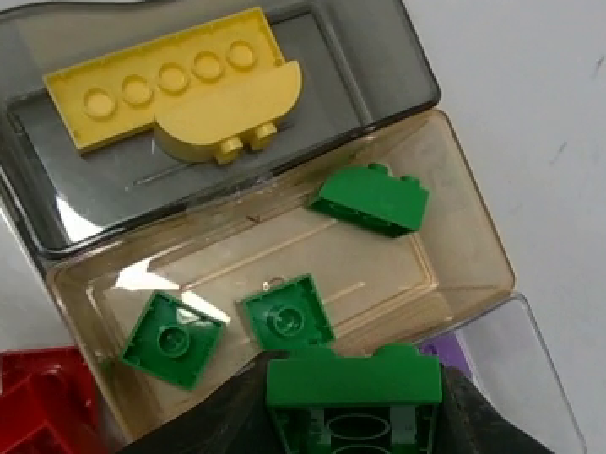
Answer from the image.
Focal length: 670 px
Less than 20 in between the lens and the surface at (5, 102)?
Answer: Yes.
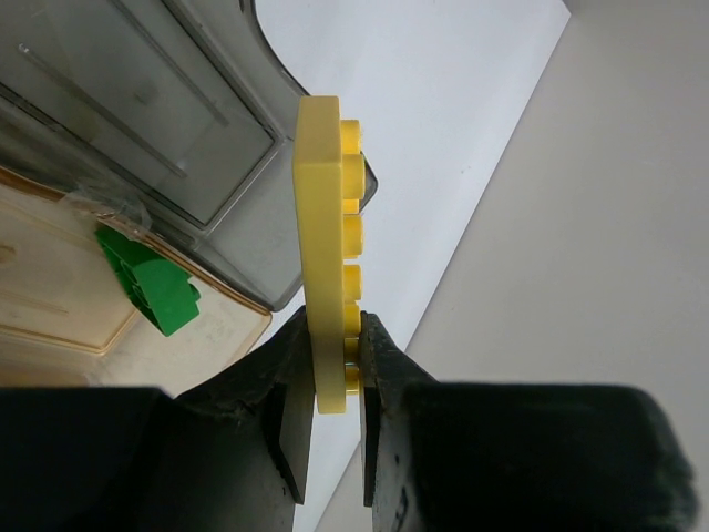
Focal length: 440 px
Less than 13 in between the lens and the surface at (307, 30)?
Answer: Yes.
